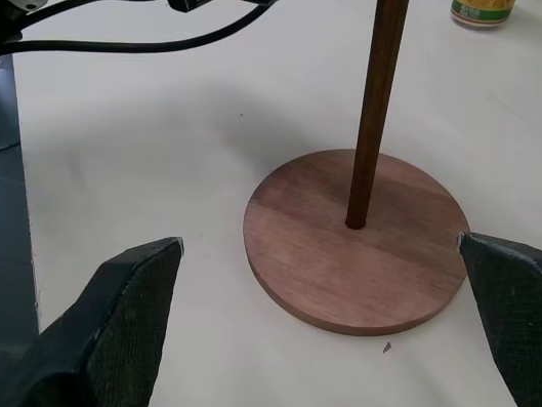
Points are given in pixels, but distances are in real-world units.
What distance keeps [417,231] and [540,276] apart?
181 mm

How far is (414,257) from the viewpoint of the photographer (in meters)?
0.234

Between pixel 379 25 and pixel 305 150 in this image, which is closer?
pixel 379 25

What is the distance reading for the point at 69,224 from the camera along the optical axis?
271 mm

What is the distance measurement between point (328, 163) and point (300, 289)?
4.07 inches

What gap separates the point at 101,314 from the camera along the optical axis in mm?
63

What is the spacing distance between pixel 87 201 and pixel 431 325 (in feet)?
0.776

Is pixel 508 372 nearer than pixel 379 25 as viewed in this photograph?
Yes

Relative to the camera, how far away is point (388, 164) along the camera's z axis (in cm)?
28.8

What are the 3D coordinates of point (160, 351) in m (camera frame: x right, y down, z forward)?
(-0.024, 0.031, 0.086)

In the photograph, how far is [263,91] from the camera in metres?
0.369

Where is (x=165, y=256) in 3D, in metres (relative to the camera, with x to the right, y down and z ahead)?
(-0.023, 0.012, 0.090)

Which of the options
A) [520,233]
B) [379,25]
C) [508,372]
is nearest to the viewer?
[508,372]

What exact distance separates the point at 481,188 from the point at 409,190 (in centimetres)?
5.9

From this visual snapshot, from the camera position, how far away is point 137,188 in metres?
0.291

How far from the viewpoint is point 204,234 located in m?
0.261

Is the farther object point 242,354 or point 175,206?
point 175,206

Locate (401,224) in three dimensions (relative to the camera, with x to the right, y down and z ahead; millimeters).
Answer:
(81, 13, 250)

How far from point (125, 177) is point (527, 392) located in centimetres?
28.0

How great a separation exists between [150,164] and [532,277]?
0.277 metres

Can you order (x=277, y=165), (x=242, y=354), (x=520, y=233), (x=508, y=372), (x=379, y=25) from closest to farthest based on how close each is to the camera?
(x=508, y=372) < (x=379, y=25) < (x=242, y=354) < (x=520, y=233) < (x=277, y=165)

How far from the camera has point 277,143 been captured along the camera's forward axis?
1.050ft

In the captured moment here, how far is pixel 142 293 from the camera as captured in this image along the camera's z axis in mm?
76
